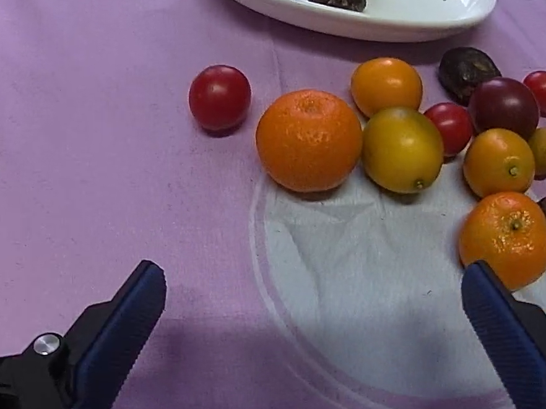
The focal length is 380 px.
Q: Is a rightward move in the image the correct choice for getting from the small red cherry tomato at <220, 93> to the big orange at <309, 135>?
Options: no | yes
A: yes
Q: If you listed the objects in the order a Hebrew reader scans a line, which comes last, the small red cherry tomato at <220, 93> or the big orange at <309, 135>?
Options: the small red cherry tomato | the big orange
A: the small red cherry tomato
